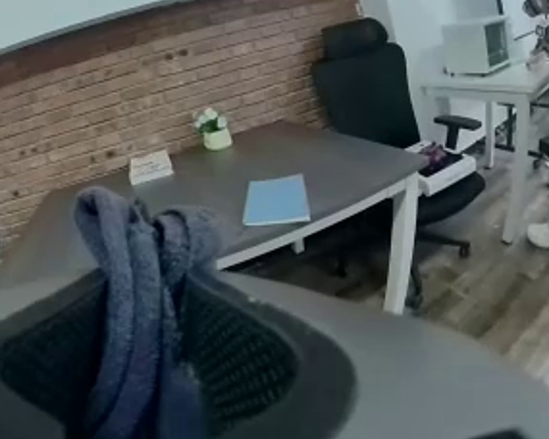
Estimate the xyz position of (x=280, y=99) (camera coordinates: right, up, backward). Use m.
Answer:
(0.054, 0.578, -1.402)

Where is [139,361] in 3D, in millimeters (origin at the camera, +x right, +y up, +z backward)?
(-45, -56, -102)

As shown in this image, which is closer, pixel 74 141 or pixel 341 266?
pixel 74 141

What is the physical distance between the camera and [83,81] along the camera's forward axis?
3.052 ft

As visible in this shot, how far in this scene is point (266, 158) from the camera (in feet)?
3.359

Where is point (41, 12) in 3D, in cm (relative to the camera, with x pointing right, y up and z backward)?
(-79.4, 73.1, -62.8)

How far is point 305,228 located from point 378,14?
135.6cm

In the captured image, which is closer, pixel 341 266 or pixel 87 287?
pixel 87 287

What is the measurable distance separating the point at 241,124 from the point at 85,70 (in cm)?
77.3

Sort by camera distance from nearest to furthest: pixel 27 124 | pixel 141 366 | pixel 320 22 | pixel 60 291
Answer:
pixel 60 291 < pixel 141 366 < pixel 27 124 < pixel 320 22

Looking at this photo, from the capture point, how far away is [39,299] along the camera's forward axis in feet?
0.225

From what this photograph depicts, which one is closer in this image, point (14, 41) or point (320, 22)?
point (14, 41)

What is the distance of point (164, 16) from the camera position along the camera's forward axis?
3.220 feet

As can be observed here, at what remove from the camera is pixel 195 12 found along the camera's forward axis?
40.94 inches

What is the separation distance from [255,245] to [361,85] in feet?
3.630

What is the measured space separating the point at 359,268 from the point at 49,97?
167.5cm

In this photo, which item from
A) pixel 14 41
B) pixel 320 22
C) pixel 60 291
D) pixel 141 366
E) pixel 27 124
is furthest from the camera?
pixel 320 22

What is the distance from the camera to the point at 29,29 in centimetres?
63.4

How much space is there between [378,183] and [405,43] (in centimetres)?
113.3

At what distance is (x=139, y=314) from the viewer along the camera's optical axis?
9.9cm

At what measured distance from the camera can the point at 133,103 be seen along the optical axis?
1.077 m

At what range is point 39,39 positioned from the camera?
0.701 metres

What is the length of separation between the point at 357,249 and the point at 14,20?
193.8 cm
